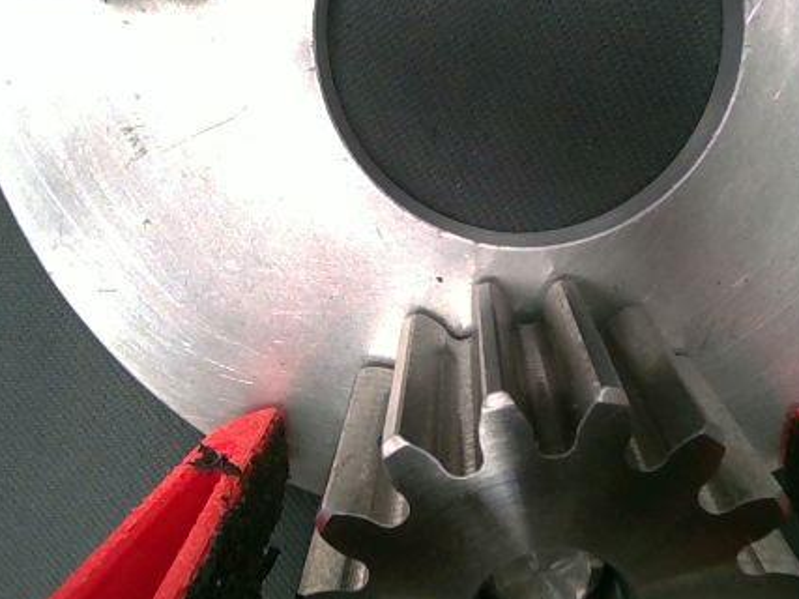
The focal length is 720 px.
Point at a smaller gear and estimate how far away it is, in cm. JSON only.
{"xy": [547, 525], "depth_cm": 7.4}
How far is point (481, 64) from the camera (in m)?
0.091
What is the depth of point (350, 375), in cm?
9.6
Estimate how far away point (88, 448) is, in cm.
10.6
